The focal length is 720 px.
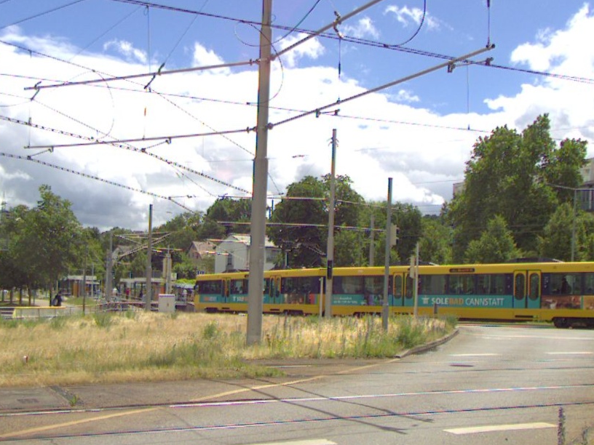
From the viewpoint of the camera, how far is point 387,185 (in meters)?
20.7

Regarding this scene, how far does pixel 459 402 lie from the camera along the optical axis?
31.9 ft

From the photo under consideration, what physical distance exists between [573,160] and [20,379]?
78.5 m

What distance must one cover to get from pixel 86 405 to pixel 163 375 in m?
3.06

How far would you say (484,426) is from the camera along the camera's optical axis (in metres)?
8.00

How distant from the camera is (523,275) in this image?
4423cm

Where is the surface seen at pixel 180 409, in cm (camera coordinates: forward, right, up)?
(813, -135, -210)

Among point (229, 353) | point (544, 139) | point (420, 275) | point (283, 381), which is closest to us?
point (283, 381)

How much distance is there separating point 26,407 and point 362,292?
39745 mm

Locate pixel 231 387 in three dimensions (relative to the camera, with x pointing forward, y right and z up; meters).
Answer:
(10.19, -0.93, -2.28)

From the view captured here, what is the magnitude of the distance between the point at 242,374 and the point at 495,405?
4065 millimetres

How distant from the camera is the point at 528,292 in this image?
41.6 m

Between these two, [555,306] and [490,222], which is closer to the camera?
[555,306]

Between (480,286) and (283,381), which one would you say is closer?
(283,381)

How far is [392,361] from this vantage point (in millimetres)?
14441

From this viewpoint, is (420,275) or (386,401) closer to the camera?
(386,401)

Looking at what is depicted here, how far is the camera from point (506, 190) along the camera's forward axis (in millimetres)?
80047

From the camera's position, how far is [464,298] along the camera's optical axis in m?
43.5

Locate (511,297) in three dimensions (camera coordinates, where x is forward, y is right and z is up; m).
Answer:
(42.08, 11.72, -4.10)

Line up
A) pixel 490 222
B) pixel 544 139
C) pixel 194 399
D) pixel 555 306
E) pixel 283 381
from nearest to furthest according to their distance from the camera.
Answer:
1. pixel 194 399
2. pixel 283 381
3. pixel 555 306
4. pixel 490 222
5. pixel 544 139

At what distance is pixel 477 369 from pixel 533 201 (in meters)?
68.0

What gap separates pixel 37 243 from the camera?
42683 mm

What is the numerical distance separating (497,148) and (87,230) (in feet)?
175
